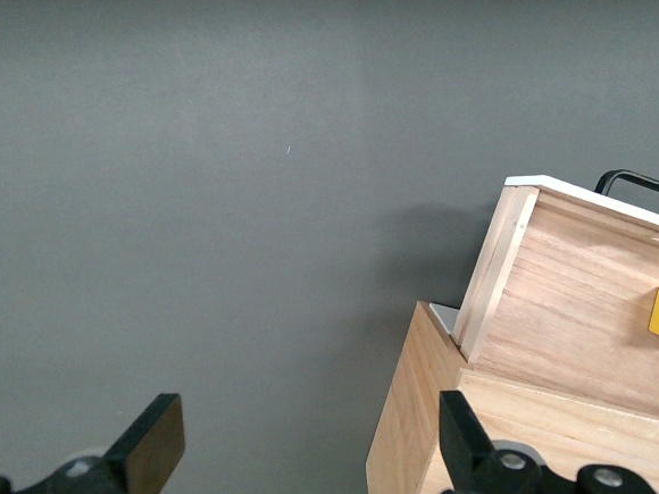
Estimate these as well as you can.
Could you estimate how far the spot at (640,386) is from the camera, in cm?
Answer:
47.5 centimeters.
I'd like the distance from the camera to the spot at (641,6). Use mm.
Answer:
510 millimeters.
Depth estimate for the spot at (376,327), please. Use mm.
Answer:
589 millimeters.
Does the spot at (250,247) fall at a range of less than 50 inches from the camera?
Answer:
Yes.
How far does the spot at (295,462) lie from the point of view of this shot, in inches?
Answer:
24.8 inches.
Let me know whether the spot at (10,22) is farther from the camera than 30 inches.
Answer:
No.
